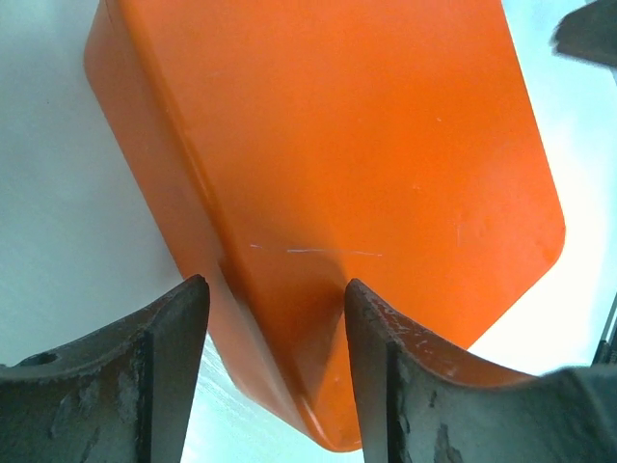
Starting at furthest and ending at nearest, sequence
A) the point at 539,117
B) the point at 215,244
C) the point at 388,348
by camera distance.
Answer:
the point at 539,117
the point at 215,244
the point at 388,348

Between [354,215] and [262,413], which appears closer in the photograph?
[354,215]

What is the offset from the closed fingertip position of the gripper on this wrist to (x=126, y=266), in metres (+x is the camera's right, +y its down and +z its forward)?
(-0.059, -0.005, 0.011)

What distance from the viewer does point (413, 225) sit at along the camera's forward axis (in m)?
0.159

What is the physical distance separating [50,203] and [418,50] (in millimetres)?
149

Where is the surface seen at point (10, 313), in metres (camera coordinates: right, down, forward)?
(-0.103, 0.028, 0.137)

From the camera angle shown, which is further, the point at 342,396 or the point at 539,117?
the point at 539,117

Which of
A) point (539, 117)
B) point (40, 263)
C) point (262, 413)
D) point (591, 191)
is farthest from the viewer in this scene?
point (591, 191)

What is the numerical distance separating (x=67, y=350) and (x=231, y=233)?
2.05 inches

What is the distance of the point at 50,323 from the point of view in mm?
144

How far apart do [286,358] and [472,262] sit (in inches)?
3.75

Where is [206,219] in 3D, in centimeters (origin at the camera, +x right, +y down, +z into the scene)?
(-2.9, -0.3, 11.9)

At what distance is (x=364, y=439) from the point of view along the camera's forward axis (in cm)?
10.6

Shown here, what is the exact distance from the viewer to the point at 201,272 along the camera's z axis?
5.81 inches

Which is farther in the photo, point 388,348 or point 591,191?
point 591,191

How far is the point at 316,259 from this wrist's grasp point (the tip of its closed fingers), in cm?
2.3

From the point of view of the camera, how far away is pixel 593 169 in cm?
40.7

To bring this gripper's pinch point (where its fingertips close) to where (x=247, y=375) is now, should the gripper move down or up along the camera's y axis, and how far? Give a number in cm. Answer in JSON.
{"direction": "down", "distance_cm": 3.7}

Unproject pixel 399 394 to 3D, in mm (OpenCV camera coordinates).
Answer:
(16, 28, 73)

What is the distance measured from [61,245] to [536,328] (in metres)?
0.344

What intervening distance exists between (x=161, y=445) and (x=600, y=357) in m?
0.450

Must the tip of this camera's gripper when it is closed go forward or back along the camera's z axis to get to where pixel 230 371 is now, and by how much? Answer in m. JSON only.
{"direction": "forward", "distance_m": 0.029}

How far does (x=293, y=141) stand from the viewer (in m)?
0.131

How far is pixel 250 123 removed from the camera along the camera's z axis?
0.402ft

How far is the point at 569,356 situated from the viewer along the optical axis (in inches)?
14.75

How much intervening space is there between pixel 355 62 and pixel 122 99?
0.258 ft

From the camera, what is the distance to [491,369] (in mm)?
70
